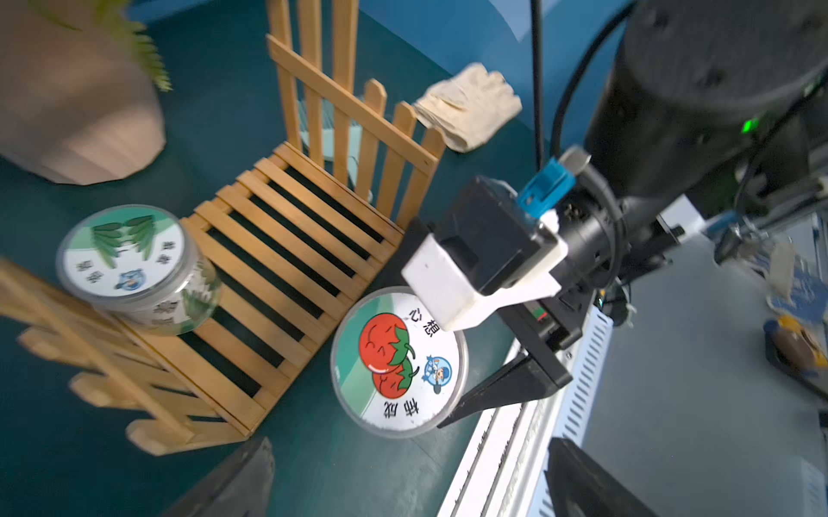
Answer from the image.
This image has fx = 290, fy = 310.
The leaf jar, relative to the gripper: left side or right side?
Left.
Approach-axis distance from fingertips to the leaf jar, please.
Roughly 139 mm.
